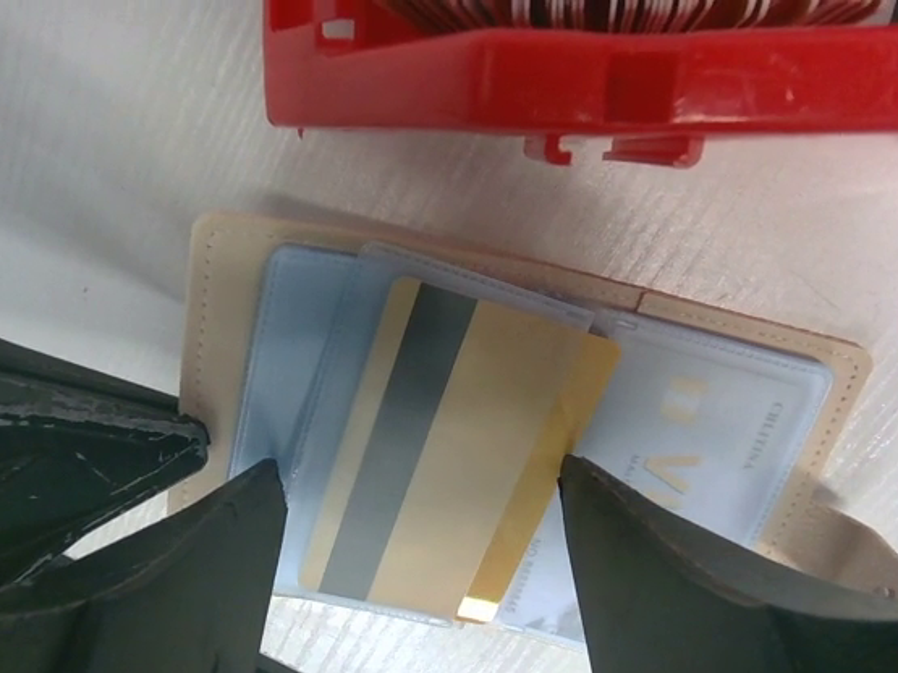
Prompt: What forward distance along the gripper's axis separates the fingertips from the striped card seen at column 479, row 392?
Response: That'd be 0.5 inches.

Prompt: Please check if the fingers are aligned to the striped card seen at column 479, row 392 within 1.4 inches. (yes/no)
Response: yes

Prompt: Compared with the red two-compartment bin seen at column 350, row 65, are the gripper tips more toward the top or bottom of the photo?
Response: The gripper tips are nearer the bottom of the photo than the red two-compartment bin seen at column 350, row 65.

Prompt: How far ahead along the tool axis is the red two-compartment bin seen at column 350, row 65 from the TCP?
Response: The red two-compartment bin seen at column 350, row 65 is 0.6 inches ahead.

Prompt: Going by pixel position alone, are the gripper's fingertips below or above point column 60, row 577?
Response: The gripper's fingertips appear above point column 60, row 577 in the image.

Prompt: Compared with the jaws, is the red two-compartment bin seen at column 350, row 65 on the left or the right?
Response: Hmm, left.

